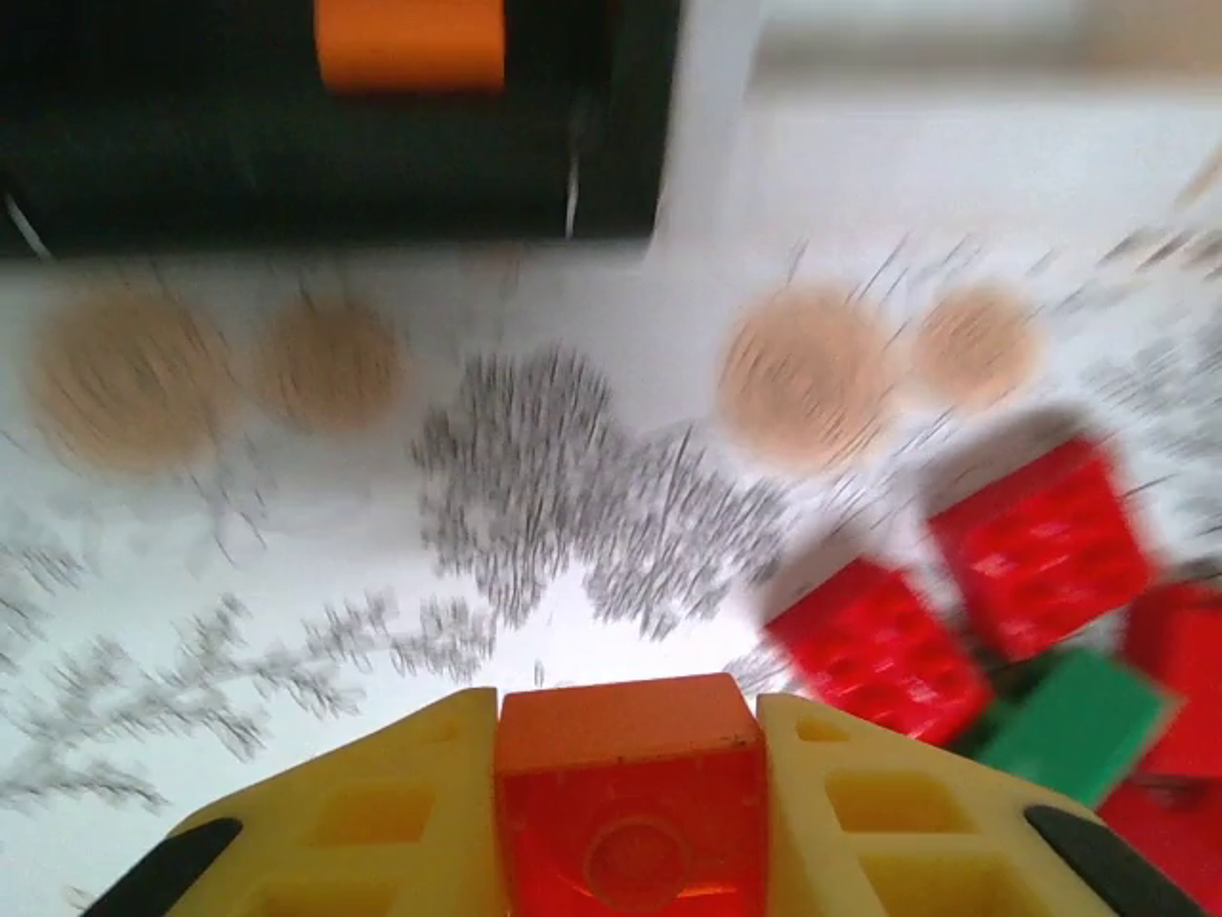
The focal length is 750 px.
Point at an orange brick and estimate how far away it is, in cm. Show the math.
Pixel: (411, 37)
Edge pixels: (316, 46), (505, 46)
Apparent span = 505 - 316 = 189 px
Physical span ≈ 3.2 cm
Depth = focal length × physical span / apparent span = 750 × 3.2 / 189 = 12.7 cm
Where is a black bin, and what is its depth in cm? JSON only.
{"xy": [191, 172], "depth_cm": 11.7}
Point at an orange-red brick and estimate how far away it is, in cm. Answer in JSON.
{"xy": [631, 793], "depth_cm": 7.4}
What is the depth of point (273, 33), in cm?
14.5
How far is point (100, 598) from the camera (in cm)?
15.6
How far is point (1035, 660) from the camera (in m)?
0.17
